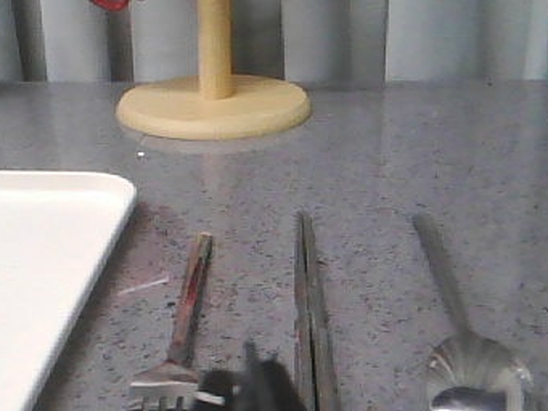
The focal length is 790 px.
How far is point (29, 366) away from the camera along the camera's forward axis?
0.955 ft

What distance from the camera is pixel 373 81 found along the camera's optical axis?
0.705 m

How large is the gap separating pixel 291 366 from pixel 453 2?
46.4 cm

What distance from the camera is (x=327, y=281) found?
35.6 centimetres

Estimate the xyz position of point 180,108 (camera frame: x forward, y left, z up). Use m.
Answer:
(0.588, 0.070, 0.073)

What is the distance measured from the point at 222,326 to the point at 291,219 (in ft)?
0.375

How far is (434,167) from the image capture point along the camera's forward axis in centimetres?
49.5

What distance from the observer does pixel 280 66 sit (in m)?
0.709

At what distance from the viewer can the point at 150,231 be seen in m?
0.406

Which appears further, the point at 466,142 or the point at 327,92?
the point at 327,92

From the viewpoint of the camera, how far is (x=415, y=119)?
59.3 centimetres

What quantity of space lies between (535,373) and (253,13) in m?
0.474

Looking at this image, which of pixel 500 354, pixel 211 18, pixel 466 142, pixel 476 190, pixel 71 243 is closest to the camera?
pixel 500 354

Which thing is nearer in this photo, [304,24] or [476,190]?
[476,190]

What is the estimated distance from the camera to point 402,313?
0.330 metres

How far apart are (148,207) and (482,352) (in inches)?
8.13

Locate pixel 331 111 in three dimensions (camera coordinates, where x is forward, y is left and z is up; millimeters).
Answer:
(618, -45, 73)

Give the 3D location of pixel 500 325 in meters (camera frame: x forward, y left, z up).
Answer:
(0.323, -0.091, -0.048)

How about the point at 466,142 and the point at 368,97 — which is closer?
the point at 466,142

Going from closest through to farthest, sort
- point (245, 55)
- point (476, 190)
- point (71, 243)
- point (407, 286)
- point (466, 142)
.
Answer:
point (407, 286), point (71, 243), point (476, 190), point (466, 142), point (245, 55)

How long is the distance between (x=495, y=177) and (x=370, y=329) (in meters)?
0.197

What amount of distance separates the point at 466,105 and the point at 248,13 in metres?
0.204

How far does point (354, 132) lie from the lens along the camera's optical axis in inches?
22.21
